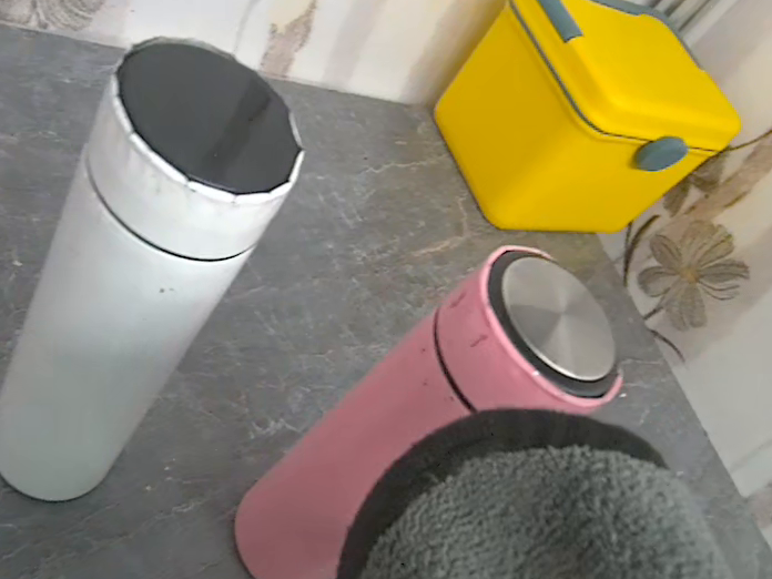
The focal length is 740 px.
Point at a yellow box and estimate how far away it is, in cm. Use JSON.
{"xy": [580, 110], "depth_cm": 59.6}
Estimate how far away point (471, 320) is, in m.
0.256
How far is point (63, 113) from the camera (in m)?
0.510
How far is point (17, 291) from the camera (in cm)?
42.2
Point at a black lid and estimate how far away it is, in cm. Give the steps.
Pixel: (203, 104)
Opposite edges: (129, 53), (289, 177)
Size in the image = √((289 − 129)² + (177 − 53)²) = 202 px
Real size ≈ 6.0 cm
Distance from the camera = focal length × real size ÷ size in the image = 740 × 6.0 ÷ 202 = 22.0 cm
